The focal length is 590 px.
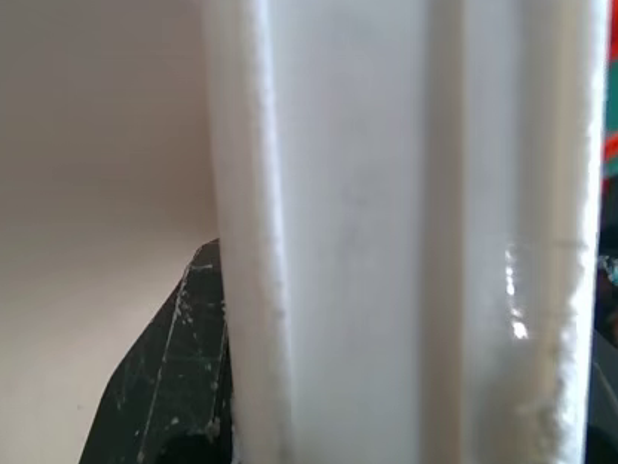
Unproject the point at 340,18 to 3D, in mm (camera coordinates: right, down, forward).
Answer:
(3, -20, 55)

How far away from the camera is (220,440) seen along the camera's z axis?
0.201 feet

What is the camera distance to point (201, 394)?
0.063 meters

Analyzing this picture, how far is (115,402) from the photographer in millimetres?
63

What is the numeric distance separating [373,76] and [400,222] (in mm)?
14

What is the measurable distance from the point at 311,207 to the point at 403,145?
0.011 meters

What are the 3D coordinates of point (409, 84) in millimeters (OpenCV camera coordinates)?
(10, -14, 56)

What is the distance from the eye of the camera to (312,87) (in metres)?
0.055

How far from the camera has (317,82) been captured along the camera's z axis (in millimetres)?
55

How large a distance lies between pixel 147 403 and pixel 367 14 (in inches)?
1.79

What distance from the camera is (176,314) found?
0.070 m

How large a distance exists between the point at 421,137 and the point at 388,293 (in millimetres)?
15

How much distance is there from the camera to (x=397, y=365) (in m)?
0.058

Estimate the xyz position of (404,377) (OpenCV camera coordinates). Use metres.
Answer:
(0.009, 0.014, 0.058)

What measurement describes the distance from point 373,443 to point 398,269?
0.057 ft

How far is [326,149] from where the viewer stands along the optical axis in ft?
0.184

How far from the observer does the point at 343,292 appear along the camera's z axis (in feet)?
0.187
